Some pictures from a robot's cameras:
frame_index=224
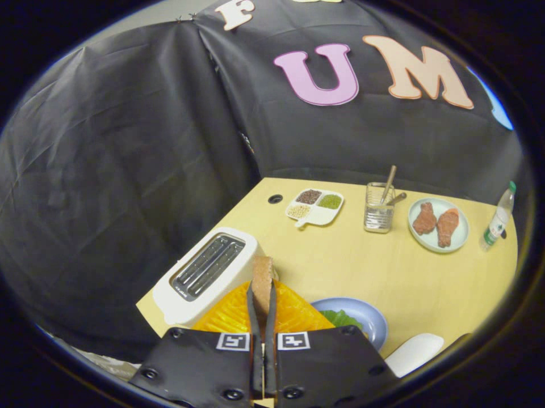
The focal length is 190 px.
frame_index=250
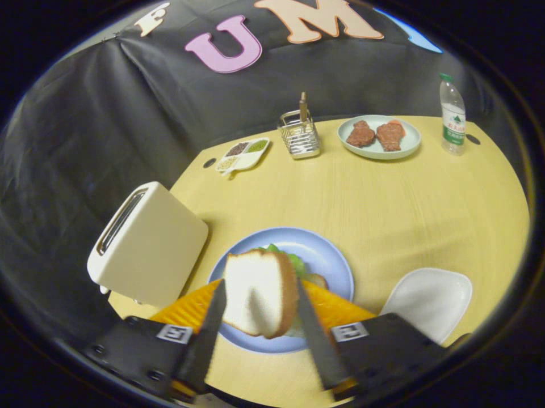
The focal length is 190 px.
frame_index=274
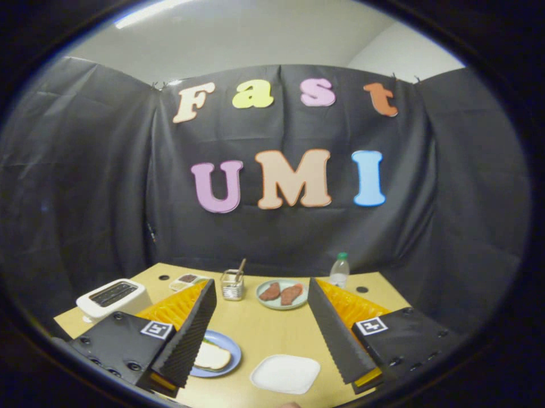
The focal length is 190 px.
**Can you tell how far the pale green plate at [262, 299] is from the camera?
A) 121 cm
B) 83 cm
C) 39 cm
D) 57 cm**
D

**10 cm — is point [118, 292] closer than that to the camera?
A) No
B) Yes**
A

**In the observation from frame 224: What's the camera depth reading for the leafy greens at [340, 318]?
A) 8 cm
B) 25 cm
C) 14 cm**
B

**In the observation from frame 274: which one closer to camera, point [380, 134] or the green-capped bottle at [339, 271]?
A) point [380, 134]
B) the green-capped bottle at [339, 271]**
B

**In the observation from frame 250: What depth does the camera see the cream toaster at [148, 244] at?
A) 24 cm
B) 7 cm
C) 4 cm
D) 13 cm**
A

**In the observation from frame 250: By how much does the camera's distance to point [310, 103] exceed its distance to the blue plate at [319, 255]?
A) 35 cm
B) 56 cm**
A

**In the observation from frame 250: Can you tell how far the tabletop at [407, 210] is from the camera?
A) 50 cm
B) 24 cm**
B

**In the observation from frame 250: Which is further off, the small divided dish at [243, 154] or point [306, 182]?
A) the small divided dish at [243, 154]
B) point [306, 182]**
A

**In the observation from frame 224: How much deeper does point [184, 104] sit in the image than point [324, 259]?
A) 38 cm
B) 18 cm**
B

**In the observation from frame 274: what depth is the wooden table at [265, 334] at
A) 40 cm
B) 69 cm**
A

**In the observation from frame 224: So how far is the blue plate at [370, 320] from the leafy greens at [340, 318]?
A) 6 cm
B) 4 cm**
A

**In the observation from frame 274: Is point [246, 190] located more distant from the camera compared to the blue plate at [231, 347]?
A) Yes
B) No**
A

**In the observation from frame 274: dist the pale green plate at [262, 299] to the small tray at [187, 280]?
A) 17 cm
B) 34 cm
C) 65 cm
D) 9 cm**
B

